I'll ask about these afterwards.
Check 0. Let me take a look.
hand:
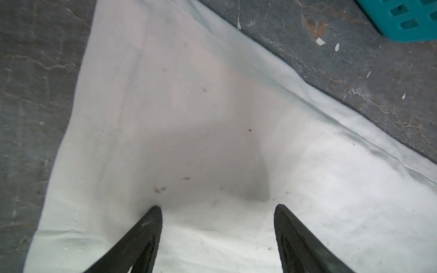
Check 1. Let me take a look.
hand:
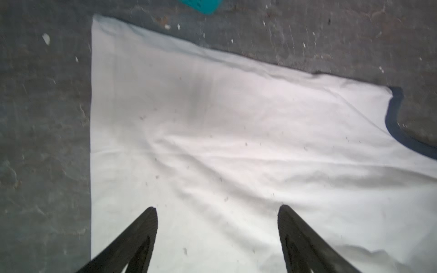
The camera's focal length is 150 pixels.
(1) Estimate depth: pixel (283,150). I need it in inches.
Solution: about 8.9 inches
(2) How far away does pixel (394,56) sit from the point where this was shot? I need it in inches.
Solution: about 11.1 inches
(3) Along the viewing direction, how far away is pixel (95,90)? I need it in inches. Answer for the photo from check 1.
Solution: about 6.9 inches
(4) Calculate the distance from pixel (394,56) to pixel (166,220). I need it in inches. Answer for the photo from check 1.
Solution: about 18.2 inches
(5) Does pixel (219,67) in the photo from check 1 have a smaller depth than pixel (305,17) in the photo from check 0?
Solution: no
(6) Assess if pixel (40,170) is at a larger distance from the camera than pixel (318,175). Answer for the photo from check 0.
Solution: no
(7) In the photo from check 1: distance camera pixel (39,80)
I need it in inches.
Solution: about 6.5 inches
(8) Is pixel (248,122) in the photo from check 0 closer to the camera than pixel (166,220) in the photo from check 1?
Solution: yes
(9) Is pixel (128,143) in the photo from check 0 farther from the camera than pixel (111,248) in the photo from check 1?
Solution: yes
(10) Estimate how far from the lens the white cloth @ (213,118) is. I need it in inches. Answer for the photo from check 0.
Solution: about 3.8 inches
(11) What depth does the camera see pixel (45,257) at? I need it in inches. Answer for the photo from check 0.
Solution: about 3.5 inches
